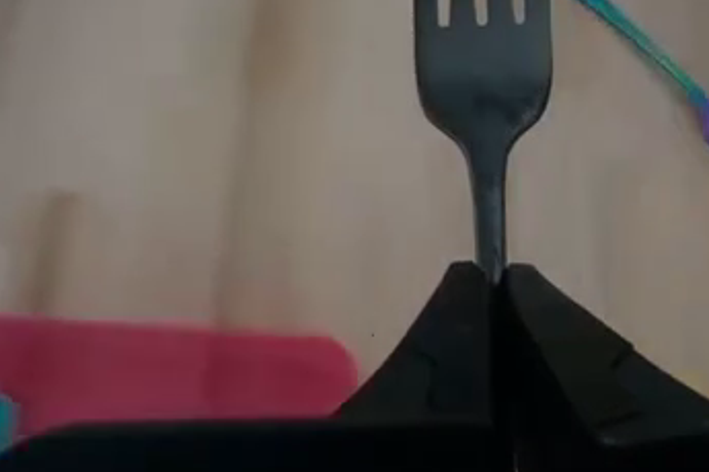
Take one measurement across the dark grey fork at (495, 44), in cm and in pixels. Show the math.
Real size ≈ 2.2 cm
Edge pixels: (415, 47), (549, 43)
Size in the image = √((549 − 415)² + (47 − 43)²) = 134 px
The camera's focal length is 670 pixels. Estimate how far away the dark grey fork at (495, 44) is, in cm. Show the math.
Depth = focal length × real size ÷ size in the image = 670 × 2.2 ÷ 134 = 11.0 cm
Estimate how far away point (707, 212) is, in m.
0.357
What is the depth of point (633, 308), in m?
0.338
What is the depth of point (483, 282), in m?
0.098
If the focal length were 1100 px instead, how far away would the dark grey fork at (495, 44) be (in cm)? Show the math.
Depth = focal length × real size ÷ size in the image = 1100 × 2.2 ÷ 134 = 18.1 cm
